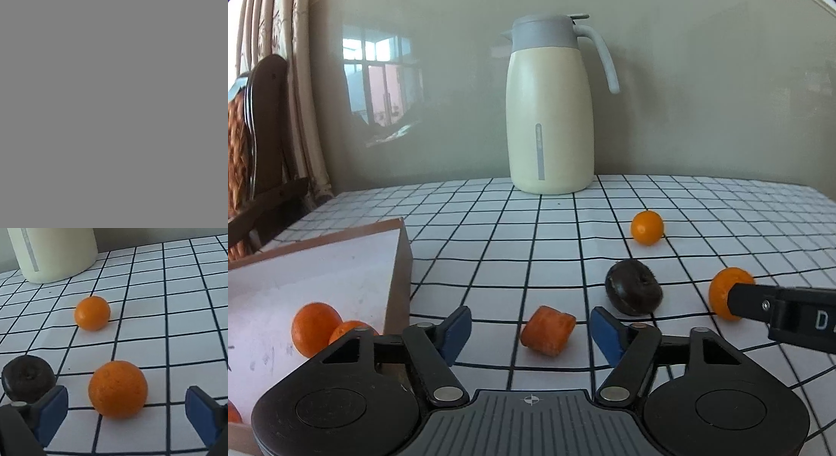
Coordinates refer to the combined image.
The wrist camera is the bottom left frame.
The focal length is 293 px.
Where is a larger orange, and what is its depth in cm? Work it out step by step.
Pixel: (117, 388)
Edge pixels: (87, 390), (147, 390)
Apparent size = 147 - 87 = 60 px
Physical size: about 4.0 cm
Depth = focal length * physical size / apparent size = 293 * 4.0 / 60 = 19.5 cm
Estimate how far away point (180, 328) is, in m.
0.272
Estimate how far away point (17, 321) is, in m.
0.354
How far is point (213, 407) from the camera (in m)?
0.097
